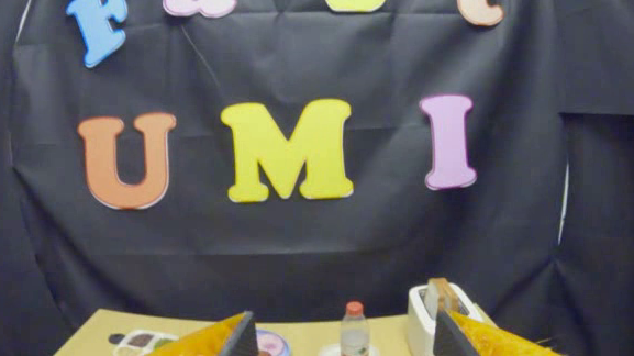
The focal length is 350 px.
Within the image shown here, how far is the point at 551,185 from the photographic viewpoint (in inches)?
38.14

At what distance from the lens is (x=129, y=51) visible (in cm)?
88.5

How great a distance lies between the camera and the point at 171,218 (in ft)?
3.119

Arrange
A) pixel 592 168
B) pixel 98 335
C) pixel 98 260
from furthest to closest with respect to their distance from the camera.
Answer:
1. pixel 98 260
2. pixel 592 168
3. pixel 98 335

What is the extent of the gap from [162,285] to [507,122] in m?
1.208

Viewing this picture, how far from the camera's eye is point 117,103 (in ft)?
2.957

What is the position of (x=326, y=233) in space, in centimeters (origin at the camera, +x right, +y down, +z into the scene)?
(2.6, 17.8, 98.3)

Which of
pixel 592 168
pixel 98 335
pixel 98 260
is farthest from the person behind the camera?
pixel 98 260

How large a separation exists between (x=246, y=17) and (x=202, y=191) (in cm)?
58.0

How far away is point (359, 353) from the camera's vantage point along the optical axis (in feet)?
2.017

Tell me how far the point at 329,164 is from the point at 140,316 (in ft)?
2.504

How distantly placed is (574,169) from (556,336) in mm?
685

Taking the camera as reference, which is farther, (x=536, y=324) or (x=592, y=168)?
(x=536, y=324)

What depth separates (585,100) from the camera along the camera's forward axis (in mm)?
846

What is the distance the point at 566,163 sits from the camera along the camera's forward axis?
960 millimetres

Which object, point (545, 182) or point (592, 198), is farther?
point (545, 182)

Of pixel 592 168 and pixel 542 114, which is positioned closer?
pixel 592 168

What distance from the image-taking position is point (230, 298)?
985mm

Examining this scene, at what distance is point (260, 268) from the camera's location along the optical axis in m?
0.982

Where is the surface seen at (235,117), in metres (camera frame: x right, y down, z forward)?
(-0.223, -0.188, 0.935)

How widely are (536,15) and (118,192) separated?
150.2 cm

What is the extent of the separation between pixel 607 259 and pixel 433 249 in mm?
565

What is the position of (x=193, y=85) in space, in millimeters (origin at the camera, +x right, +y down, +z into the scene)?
(-347, -291, 915)
